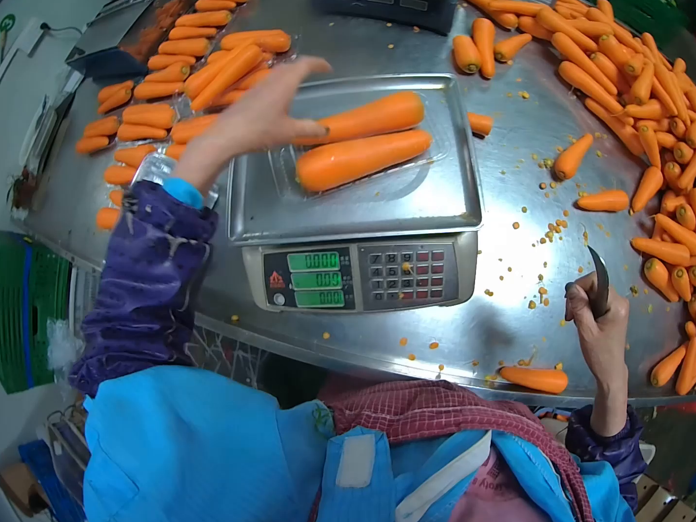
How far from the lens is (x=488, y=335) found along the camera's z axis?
1.465 ft

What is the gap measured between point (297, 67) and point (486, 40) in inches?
18.76

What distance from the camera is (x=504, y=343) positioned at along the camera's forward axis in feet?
1.45

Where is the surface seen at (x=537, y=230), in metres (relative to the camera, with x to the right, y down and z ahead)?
(0.326, -0.054, 0.445)

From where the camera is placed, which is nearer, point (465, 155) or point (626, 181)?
point (465, 155)

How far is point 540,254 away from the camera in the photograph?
1.450 ft

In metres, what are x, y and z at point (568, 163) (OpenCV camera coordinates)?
(0.394, -0.178, 0.415)

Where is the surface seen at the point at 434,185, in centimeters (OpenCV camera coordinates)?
(10.9, -9.6, 36.3)

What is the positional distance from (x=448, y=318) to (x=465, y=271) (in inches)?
3.55

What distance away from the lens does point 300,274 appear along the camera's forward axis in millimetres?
429

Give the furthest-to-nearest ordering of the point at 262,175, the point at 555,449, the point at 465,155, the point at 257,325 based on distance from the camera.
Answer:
the point at 257,325, the point at 262,175, the point at 465,155, the point at 555,449

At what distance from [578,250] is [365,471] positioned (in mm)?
513

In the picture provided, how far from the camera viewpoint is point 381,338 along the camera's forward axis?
18.35 inches

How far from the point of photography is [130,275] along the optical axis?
0.19 meters

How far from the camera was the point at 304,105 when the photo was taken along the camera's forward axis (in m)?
0.40

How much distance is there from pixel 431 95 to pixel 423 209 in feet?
0.58

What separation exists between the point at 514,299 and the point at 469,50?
1.572 feet

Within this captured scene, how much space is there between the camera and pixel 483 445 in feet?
0.53

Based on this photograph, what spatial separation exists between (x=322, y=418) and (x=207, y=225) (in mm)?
180

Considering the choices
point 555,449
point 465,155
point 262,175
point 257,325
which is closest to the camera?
point 555,449

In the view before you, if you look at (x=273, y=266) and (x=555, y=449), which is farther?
(x=273, y=266)

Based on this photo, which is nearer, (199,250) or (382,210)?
(199,250)

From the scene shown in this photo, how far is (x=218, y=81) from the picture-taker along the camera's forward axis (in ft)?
1.51
